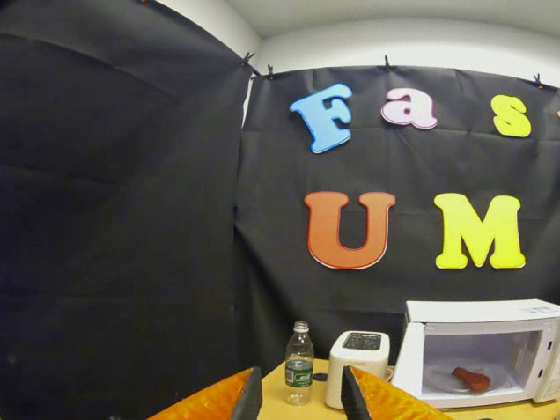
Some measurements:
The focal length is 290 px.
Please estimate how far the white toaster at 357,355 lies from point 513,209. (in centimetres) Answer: 79.1 centimetres
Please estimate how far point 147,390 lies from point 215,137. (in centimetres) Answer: 94.3 centimetres
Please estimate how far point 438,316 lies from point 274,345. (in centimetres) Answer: 61.9 centimetres
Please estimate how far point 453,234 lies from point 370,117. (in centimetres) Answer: 58.2 centimetres
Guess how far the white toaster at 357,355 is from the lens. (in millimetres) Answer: 433 millimetres
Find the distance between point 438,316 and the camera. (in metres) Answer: 0.433 metres
